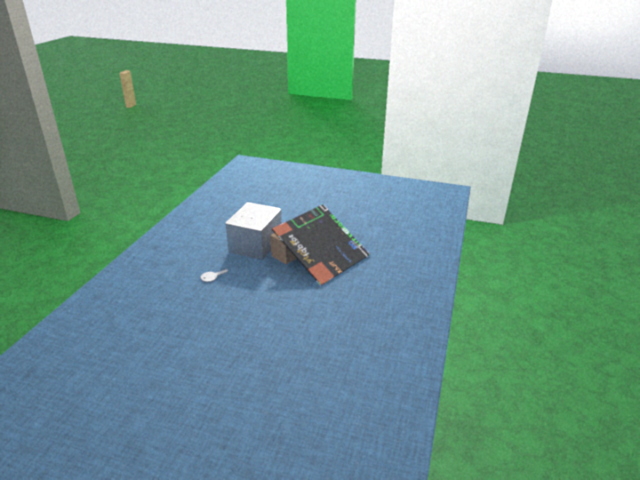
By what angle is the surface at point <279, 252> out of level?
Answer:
90 deg
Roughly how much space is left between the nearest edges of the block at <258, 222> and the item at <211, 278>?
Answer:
0.051 m
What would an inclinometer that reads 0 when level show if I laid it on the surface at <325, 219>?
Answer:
27 deg
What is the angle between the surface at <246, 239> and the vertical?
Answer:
0 deg
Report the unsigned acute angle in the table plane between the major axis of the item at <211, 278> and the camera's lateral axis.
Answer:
54 deg
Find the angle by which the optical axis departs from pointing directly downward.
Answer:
58 deg
